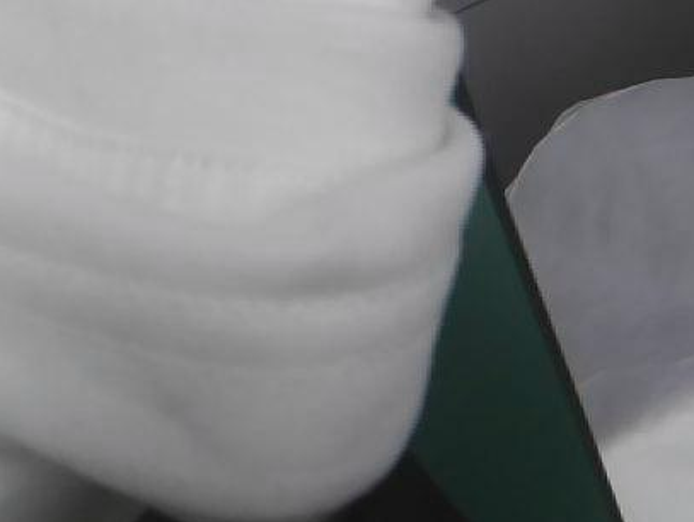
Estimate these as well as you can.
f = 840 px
I want to know how far the spot at 193,451 is from the camera. In cm, please. Roughly is fine. Just the number. 9
I want to know how far the spot at 546,362 is from the camera. In cm, please. Roughly is fine. Just the number. 17
I want to know how far the spot at 551,420 is from the camera. In cm, please. Roughly is fine. Just the number. 17
I want to know how far the spot at 260,512 is from the camera. In cm, please. Roughly is fine. Just the number. 9
I want to know how far the spot at 549,350 is from the camera. In cm, please. Roughly is fine. Just the number. 17
I want to know how far the spot at 478,473 is from the camera. In cm, please. Roughly is fine. Just the number. 17
If I'm looking through this camera, how far away is the spot at 57,40? In cm, please. Roughly is fine. Just the number. 10
Measure the spot at 551,420 to the spot at 478,473, straight line. In cm, please. Roughly is fine. Just the number. 2
